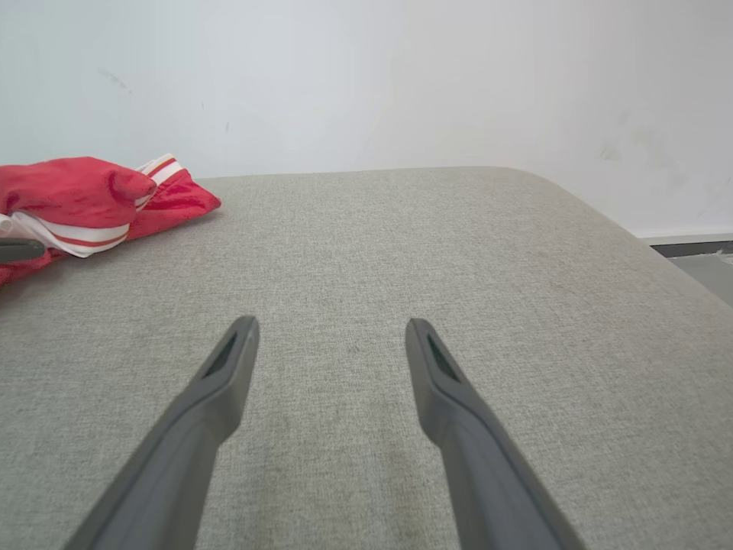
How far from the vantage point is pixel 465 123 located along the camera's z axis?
66.7 cm

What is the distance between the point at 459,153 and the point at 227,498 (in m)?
0.68

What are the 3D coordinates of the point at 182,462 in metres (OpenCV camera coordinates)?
(-0.032, 0.033, 0.063)

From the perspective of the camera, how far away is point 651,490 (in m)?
0.15

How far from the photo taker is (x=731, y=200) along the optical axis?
2.910 feet

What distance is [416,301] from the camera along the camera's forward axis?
0.747 ft

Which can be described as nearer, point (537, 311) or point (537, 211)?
point (537, 311)

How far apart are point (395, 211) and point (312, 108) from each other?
0.37 m

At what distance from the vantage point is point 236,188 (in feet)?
1.19

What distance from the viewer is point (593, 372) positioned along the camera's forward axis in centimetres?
19.8

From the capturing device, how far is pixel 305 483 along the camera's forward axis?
0.14 metres

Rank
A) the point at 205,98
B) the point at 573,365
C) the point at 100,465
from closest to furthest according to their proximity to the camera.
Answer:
the point at 100,465
the point at 573,365
the point at 205,98

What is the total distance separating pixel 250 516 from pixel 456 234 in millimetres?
232

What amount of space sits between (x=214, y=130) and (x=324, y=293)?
49.7cm

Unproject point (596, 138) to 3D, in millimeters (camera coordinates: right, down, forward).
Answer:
(430, -256, 732)

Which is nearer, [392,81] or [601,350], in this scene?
[601,350]

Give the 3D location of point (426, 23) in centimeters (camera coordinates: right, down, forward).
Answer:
(8.9, -37.5, 56.1)

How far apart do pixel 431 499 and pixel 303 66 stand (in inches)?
23.41

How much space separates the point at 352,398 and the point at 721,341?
22.2 centimetres

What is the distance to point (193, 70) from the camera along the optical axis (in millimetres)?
537

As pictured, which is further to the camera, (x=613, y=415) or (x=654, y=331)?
(x=654, y=331)

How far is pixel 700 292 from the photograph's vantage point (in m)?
0.27

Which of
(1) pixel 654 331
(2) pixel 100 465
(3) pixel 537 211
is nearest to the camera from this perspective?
(2) pixel 100 465
